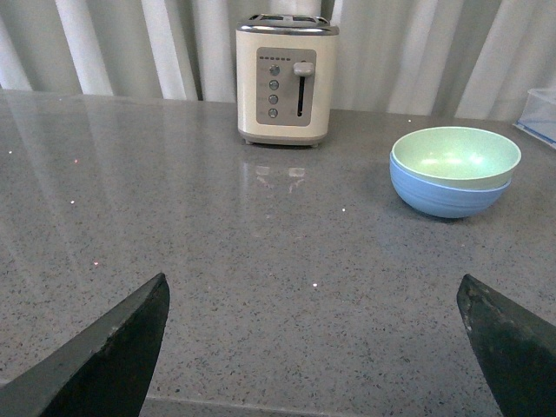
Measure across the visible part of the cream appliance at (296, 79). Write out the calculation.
Actual size ≈ 14.4 cm
Opposite edges: (237, 78), (332, 81)
Size in pixels = √((332 − 237)² + (81 − 78)²) = 95 px
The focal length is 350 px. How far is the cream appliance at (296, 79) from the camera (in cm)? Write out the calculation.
Distance = focal length × actual size / size in pixels = 350 × 14.4 / 95 = 53.1 cm
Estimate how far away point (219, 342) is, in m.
0.254
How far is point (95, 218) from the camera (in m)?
0.393
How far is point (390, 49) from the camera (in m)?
0.716
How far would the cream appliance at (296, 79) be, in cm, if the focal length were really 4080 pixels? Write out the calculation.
Distance = focal length × actual size / size in pixels = 4080 × 14.4 / 95 = 618.4 cm
